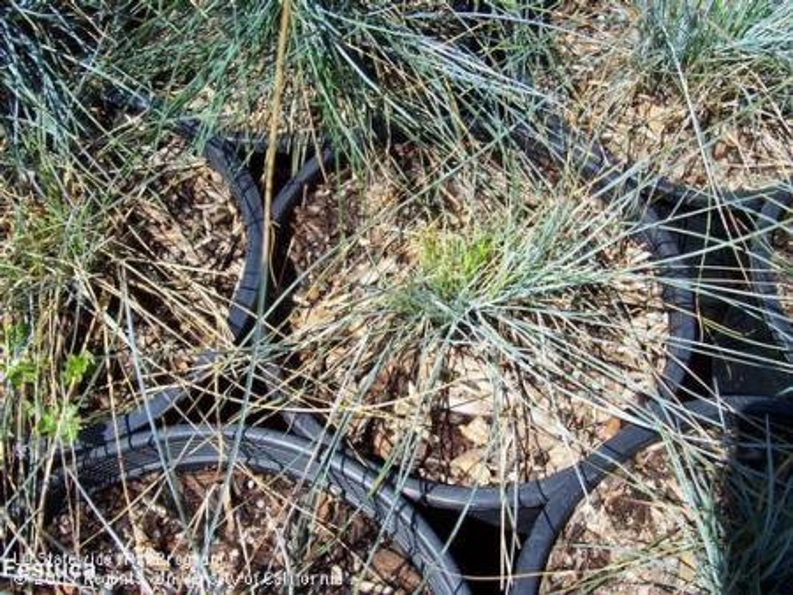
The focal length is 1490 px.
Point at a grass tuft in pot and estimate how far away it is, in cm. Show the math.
Position in the image: (474, 321)
Edges: (295, 300), (665, 345)
Size in pixels = sqrt((665 - 295)**2 + (345 - 300)**2) = 373 px
True size ~ 14.5 cm
Depth = focal length * true size / size in pixels = 1490 * 14.5 / 373 = 57.9 cm
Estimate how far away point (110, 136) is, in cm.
61.7
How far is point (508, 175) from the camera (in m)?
0.623
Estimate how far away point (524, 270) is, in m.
0.572
